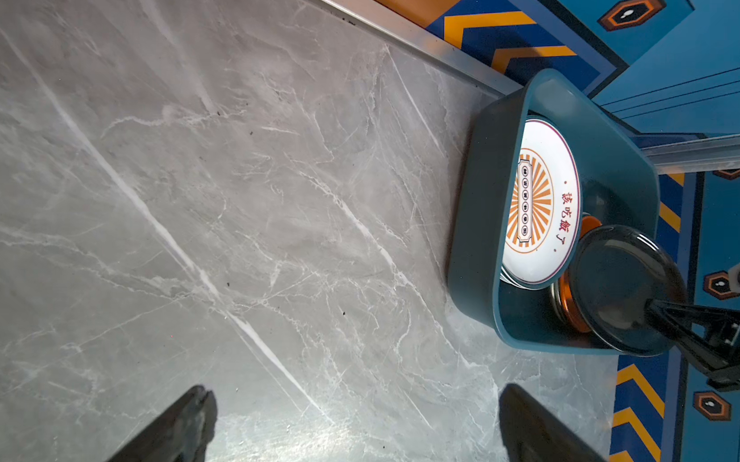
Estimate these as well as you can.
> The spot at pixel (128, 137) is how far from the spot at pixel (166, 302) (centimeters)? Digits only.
10.0
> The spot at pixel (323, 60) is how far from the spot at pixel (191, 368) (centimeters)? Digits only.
23.9
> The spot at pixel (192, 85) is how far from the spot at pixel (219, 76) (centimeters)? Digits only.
1.9
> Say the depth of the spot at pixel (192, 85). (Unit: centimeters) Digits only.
19.5
